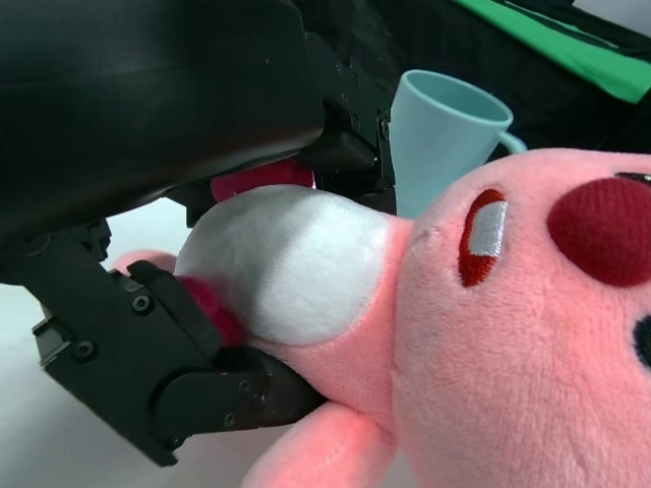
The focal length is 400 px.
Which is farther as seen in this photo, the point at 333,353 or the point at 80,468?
the point at 80,468

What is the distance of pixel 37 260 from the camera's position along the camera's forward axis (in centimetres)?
7.1

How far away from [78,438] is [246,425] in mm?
91

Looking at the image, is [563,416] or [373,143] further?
[373,143]

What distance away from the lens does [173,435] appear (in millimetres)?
86

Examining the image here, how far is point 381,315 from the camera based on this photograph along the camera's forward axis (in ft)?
0.32

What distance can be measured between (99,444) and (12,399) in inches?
1.44

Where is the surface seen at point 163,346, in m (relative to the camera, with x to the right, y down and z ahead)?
(-0.036, 0.022, 0.086)

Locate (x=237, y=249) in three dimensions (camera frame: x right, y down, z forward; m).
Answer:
(-0.025, 0.002, 0.110)

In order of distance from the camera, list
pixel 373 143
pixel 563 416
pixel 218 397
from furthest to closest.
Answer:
pixel 373 143 > pixel 218 397 > pixel 563 416

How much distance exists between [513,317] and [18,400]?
6.77 inches

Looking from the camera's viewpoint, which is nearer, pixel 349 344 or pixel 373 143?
pixel 349 344

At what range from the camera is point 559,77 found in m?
0.57

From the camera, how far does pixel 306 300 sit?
0.331ft

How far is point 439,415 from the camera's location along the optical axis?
7.9 cm

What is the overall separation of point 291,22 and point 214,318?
7.1cm

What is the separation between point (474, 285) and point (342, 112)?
0.219 ft

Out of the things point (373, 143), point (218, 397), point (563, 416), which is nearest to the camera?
point (563, 416)

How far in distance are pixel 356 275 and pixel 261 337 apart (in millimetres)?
30

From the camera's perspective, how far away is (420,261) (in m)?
0.09

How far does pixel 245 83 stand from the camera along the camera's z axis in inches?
2.94

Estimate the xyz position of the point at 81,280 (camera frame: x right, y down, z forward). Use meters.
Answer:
(-0.048, 0.007, 0.076)

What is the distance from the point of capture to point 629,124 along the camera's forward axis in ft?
1.73
